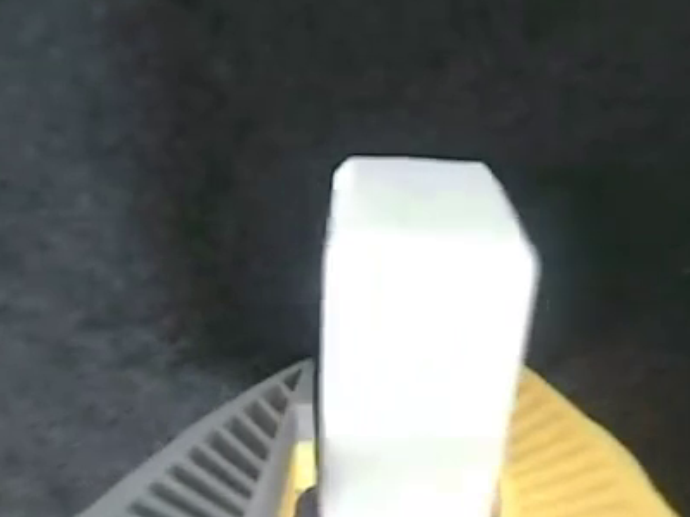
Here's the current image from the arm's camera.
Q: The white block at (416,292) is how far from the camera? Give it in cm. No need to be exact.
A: 8 cm.
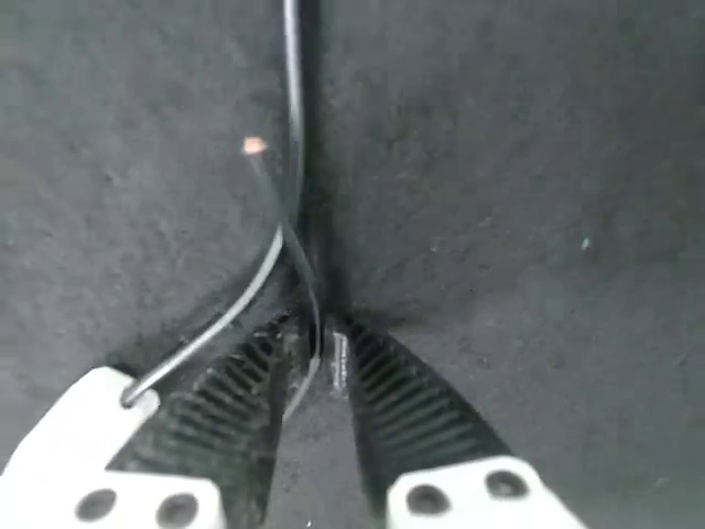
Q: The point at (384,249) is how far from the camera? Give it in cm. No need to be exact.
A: 11 cm.
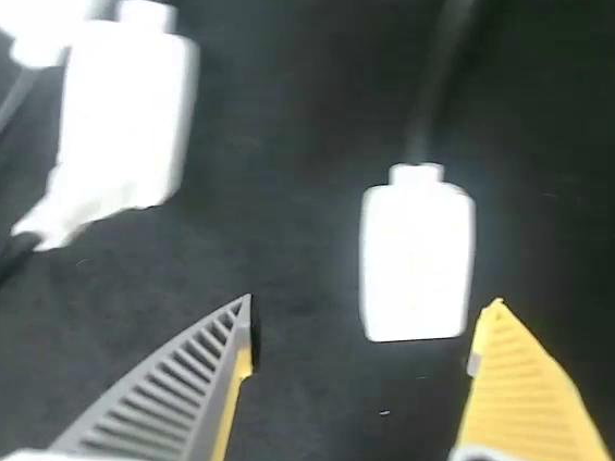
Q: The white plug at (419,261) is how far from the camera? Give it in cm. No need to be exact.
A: 15 cm.
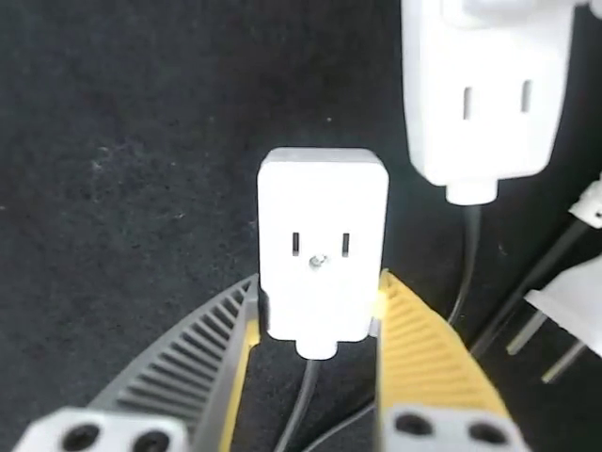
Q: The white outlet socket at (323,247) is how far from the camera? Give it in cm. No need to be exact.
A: 10 cm.
